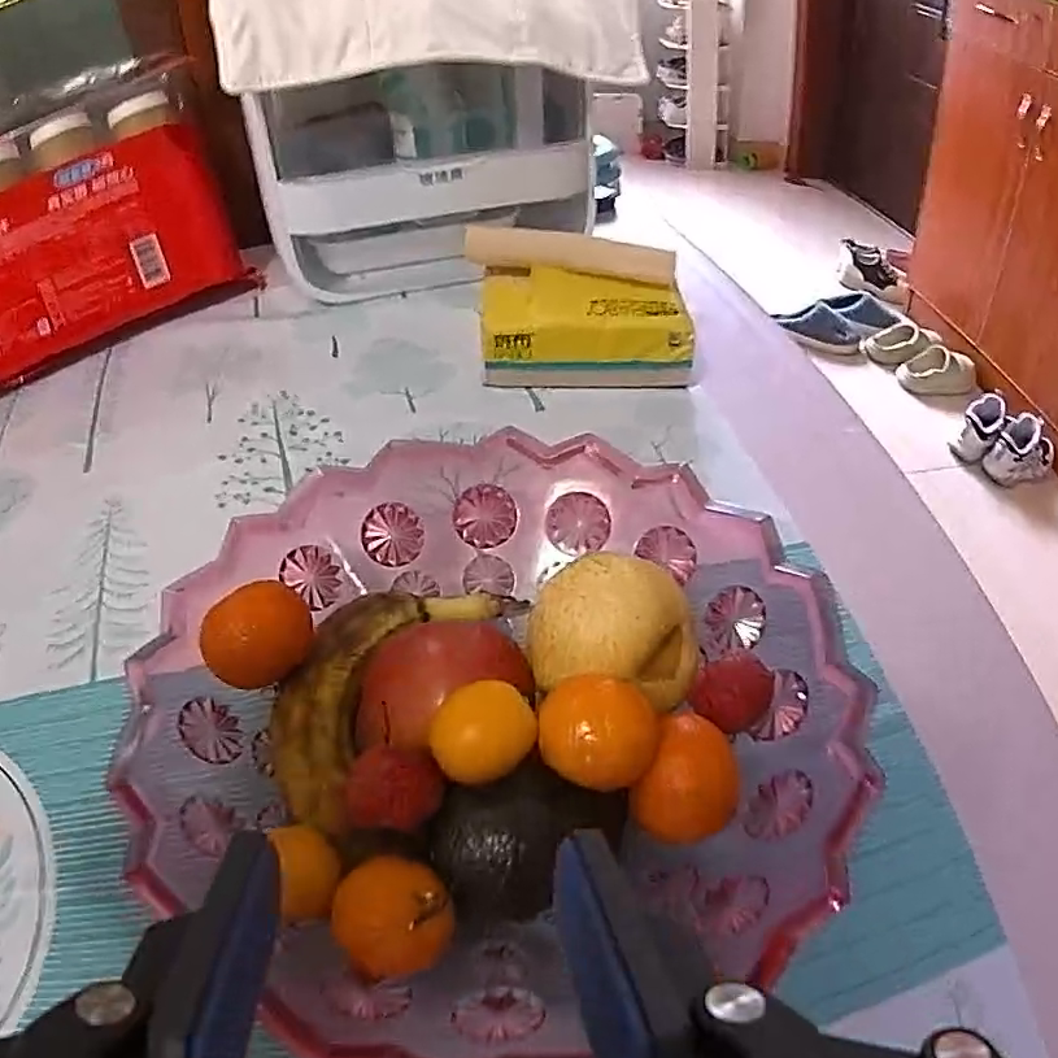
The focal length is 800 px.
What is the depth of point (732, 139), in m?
2.61
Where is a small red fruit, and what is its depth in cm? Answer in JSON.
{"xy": [734, 691], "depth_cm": 27.0}
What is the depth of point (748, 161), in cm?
262.5
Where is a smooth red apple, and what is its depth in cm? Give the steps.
Pixel: (423, 661)
Edge pixels: (358, 715), (512, 641)
Size in pixels = √((512 - 358)² + (715 - 641)²) = 171 px
True size ≈ 6.4 cm
Distance = focal length × true size / size in pixels = 800 × 6.4 / 171 = 29.9 cm
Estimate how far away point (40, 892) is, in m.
0.31
